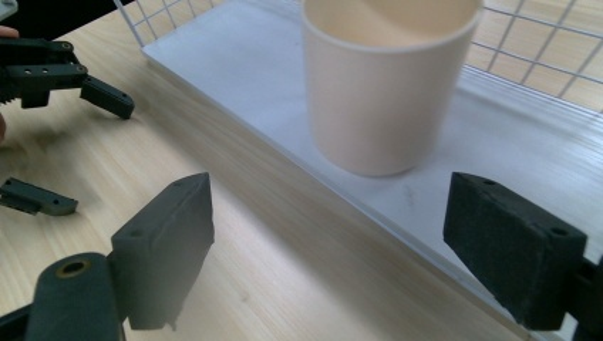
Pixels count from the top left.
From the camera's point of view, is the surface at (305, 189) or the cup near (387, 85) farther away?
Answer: The surface at (305, 189).
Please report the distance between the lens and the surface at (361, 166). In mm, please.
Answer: 185 millimeters.
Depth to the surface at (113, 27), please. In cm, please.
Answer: 37.5 centimeters.
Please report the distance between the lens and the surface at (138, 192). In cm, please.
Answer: 22.5 centimeters.
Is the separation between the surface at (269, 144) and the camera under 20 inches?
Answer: Yes.
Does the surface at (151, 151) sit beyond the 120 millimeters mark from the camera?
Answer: Yes.
